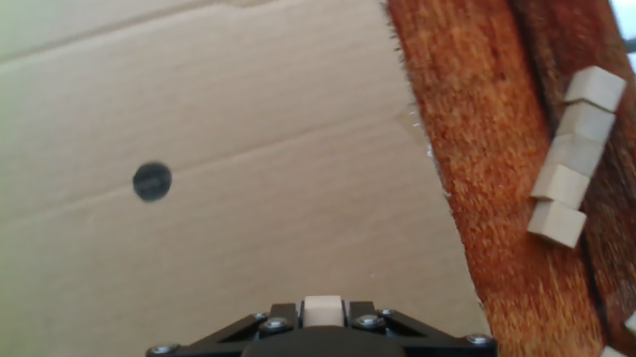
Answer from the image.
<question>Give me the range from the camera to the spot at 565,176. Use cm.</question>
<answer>Depth: 26.6 centimetres.</answer>
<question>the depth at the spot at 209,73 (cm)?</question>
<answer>It's 27.5 centimetres away.</answer>
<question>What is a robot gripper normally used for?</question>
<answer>It is used to grasp and move objects.</answer>
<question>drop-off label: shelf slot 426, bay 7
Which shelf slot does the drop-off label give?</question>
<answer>Slot 426</answer>
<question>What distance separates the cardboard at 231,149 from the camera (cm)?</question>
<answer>Maybe 27.4 centimetres.</answer>
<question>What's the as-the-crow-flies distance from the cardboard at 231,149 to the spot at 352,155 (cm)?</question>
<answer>It comes to 6.9 centimetres.</answer>
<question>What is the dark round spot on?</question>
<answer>The cardboard</answer>
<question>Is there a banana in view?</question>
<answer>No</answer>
